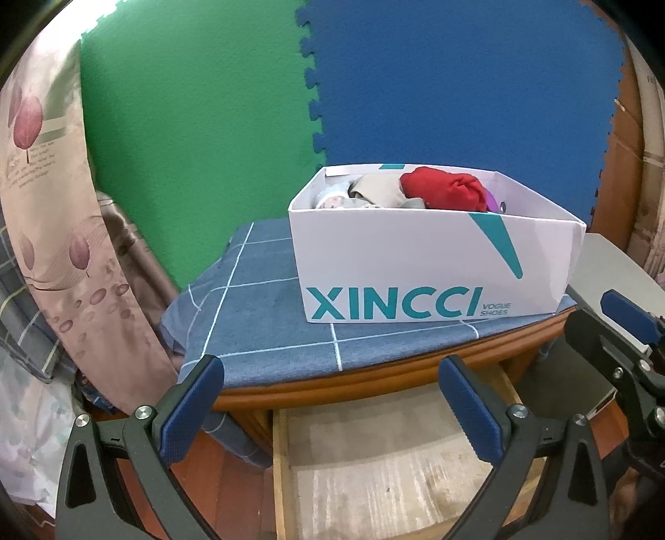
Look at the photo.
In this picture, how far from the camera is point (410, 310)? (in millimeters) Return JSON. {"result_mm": 228}
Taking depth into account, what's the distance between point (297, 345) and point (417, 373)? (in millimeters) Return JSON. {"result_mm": 107}
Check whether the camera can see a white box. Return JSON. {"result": true}
